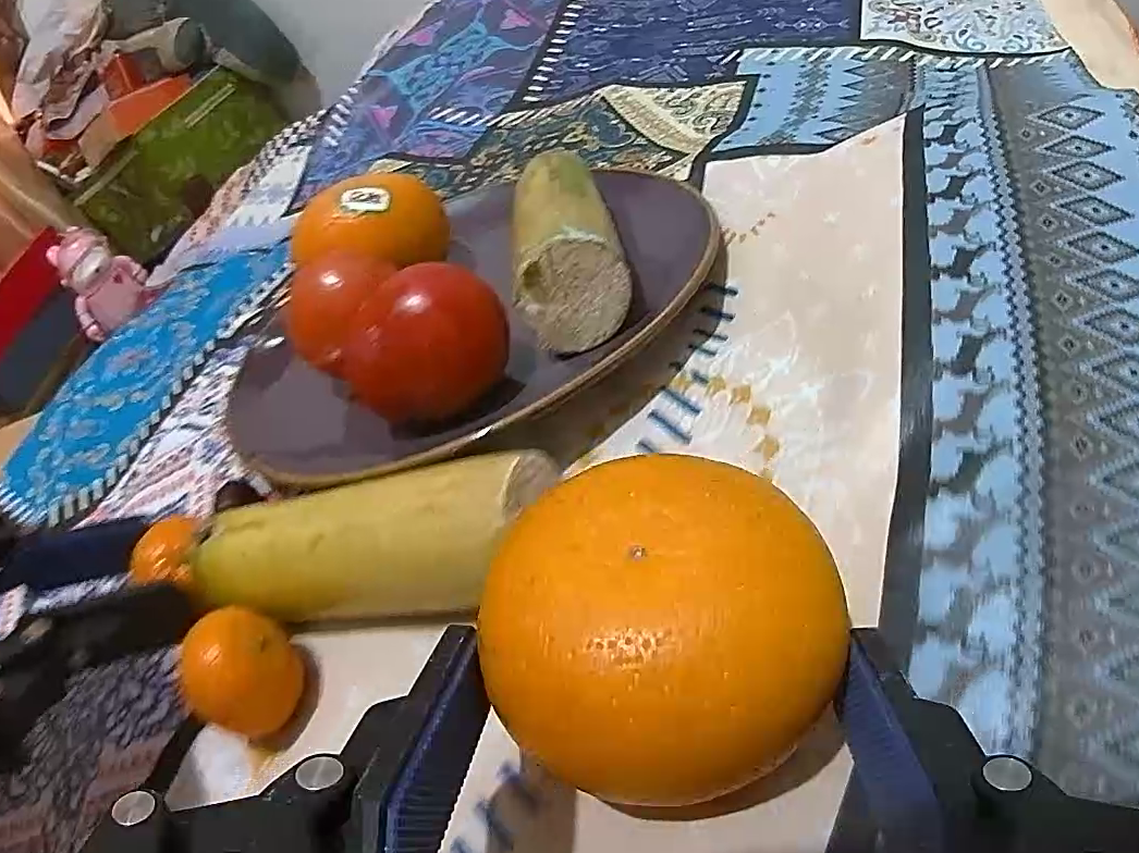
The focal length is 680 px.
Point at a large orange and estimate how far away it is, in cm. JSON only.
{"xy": [661, 628], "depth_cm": 9.3}
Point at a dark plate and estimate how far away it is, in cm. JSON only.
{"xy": [666, 236], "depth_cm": 22.1}
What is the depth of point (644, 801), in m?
0.096
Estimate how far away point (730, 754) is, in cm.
9.3
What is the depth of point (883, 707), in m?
0.090
